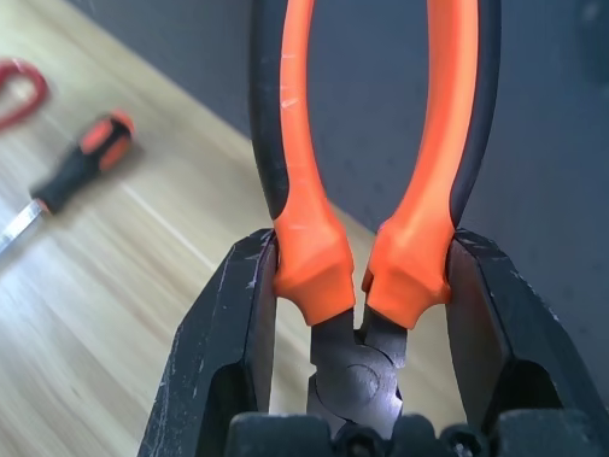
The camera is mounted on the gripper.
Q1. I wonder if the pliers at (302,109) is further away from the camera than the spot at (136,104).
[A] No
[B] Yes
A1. A

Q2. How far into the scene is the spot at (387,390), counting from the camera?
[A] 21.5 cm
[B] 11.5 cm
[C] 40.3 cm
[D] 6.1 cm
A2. B

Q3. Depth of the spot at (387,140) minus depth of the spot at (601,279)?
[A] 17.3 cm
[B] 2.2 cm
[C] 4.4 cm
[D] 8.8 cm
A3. C

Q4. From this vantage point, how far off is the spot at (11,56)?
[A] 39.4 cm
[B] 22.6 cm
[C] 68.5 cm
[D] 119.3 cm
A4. A

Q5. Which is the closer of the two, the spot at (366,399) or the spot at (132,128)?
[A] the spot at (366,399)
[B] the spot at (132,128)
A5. A

